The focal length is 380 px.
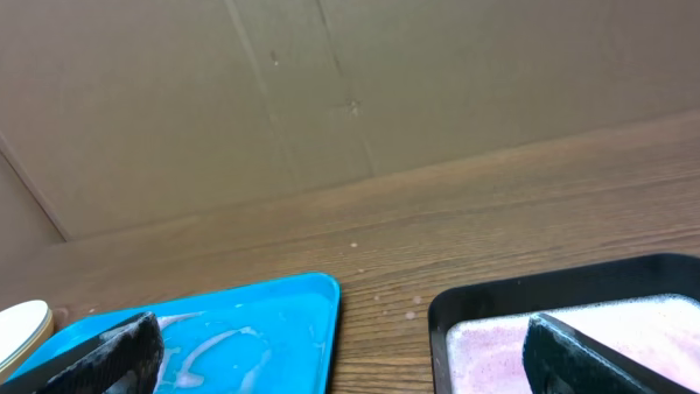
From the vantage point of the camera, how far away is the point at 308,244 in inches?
20.76

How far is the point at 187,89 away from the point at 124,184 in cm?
29.5

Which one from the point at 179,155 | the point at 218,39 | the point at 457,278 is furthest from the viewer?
the point at 179,155

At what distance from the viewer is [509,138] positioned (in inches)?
22.95

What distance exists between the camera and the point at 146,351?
0.09 meters

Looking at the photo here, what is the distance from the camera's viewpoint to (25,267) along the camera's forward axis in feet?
2.80

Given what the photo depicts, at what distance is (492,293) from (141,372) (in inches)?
10.43

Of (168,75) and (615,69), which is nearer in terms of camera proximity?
(615,69)

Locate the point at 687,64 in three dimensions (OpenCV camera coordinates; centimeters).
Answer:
(43.5, -17.1, 49.3)

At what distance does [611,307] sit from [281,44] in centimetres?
53.9

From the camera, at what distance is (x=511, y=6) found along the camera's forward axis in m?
0.50

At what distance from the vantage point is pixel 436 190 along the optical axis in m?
0.54

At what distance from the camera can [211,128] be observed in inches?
27.19

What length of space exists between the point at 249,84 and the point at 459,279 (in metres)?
0.47

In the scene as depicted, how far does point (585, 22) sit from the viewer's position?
495 millimetres

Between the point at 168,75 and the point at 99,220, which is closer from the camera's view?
the point at 168,75

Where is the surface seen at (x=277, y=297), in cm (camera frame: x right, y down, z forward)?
(-8.4, 11.5, 43.2)

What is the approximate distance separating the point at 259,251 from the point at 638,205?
1.507ft

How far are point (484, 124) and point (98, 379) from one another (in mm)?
589

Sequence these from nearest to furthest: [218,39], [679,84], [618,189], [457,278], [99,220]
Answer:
1. [457,278]
2. [618,189]
3. [679,84]
4. [218,39]
5. [99,220]

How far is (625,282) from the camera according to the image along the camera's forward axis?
10.93 inches

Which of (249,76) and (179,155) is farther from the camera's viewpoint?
(179,155)

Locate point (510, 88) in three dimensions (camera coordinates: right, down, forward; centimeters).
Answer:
(23.2, -15.8, 55.1)
